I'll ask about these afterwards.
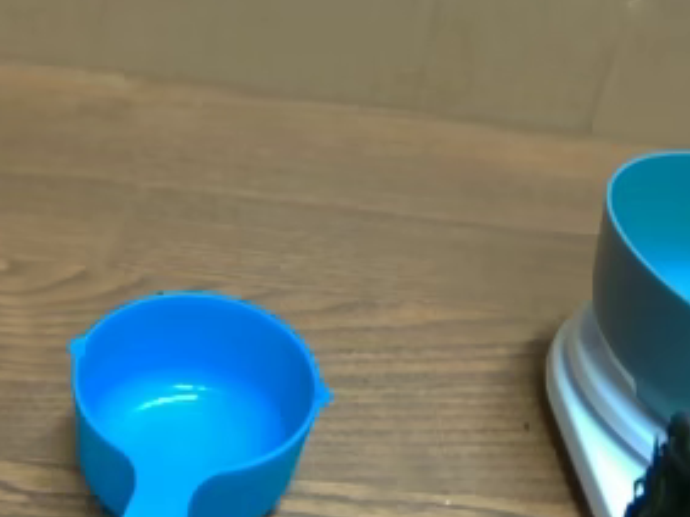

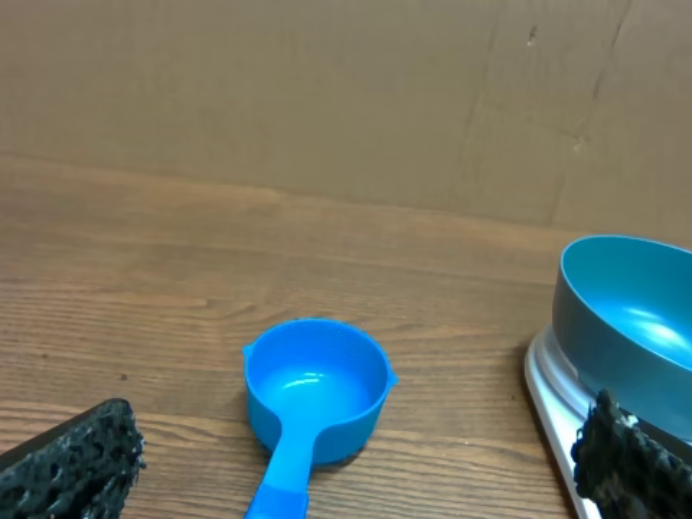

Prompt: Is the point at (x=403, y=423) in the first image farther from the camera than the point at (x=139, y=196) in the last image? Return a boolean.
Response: false

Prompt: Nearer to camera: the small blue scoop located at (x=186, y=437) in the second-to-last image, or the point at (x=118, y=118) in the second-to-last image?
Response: small blue scoop located at (x=186, y=437) in the second-to-last image

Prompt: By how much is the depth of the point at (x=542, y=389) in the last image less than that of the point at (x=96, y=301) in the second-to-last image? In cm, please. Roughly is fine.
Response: 5

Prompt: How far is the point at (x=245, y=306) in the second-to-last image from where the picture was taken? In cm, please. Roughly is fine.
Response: 31

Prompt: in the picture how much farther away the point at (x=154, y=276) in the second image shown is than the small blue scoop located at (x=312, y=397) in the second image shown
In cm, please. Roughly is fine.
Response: 11

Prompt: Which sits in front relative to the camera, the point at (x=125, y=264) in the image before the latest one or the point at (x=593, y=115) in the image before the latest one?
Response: point at (x=125, y=264) in the image before the latest one

